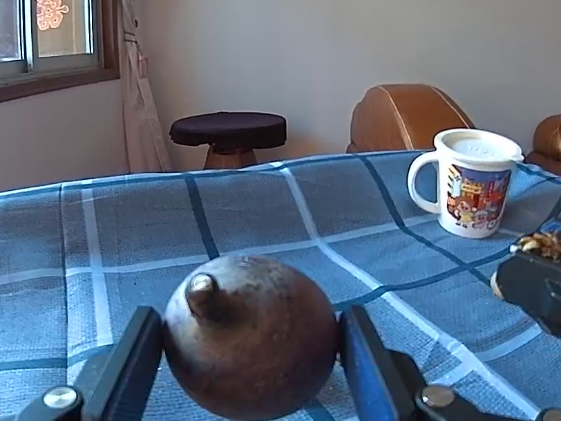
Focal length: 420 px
Q: Would shifting the dark round fruit at (x=251, y=332) a little to the left in the picture bring it closer to the printed mug there?
A: no
Q: In the camera's image, would moving the dark round fruit at (x=251, y=332) straight to the right head it toward the printed mug?
A: yes
Q: In image coordinates where y increases downward, which object has the bigger y value: the dark round fruit at (x=251, y=332) or the printed mug?
A: the dark round fruit
Q: If the two objects were slid sideways until they lined up along the camera's line of sight, which would be blocked from view, the printed mug or the dark round fruit at (x=251, y=332)?
A: the printed mug
